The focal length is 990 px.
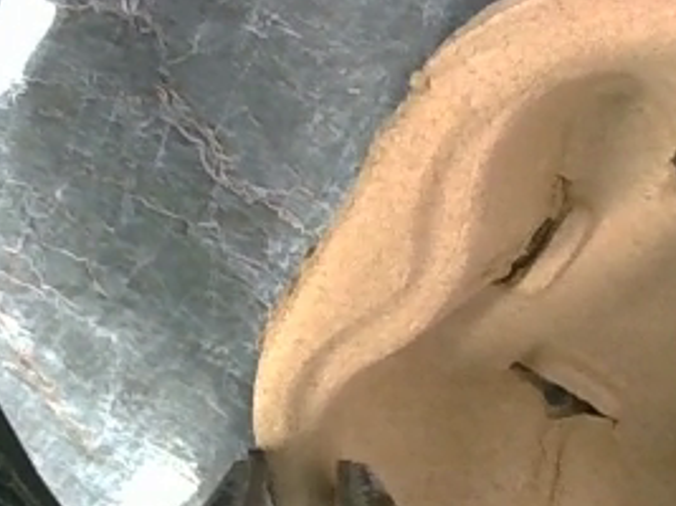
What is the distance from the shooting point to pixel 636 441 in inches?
6.59

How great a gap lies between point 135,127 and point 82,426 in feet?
0.242

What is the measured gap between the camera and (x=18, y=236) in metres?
0.208

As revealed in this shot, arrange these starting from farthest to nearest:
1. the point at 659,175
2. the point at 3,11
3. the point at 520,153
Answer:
the point at 3,11
the point at 659,175
the point at 520,153

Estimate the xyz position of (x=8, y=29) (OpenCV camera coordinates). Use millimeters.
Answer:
(-62, -42, 191)

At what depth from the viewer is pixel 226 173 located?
19.1 cm

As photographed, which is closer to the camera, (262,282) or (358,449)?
(358,449)

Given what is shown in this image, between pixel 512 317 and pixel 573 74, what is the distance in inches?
2.10

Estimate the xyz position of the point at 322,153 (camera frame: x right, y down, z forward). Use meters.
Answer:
(-0.003, -0.018, 0.185)

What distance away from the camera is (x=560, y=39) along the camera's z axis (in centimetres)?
11.0

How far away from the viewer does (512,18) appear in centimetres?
11.1

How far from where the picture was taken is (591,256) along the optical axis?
0.157 meters

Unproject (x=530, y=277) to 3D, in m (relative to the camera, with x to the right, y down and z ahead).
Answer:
(0.030, 0.004, 0.156)

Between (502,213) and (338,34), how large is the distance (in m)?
0.058

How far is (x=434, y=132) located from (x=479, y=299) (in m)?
0.044

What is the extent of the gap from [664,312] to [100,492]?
0.137 meters

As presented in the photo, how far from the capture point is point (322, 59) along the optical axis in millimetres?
178

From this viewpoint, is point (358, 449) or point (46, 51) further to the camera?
point (46, 51)

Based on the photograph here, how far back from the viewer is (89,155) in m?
0.197

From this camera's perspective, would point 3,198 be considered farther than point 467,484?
Yes

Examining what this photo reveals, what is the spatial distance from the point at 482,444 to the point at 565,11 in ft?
0.248

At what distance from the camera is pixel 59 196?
20.2 centimetres

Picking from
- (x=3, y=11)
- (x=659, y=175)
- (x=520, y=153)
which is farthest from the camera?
(x=3, y=11)
